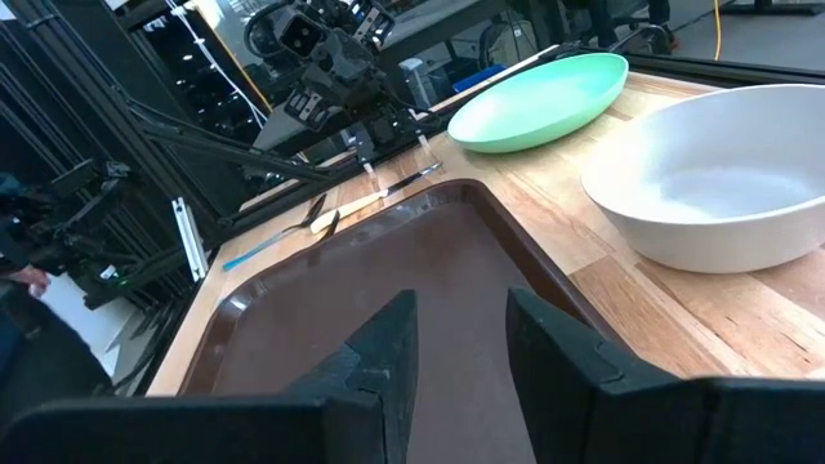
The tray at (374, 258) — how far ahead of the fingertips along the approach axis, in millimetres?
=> Still 346 millimetres.
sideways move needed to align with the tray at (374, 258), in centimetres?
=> 6.5 centimetres to the left to line up with the tray at (374, 258).
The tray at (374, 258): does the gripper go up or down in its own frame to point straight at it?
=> In gripper coordinates, the vertical direction toward the tray at (374, 258) is down.
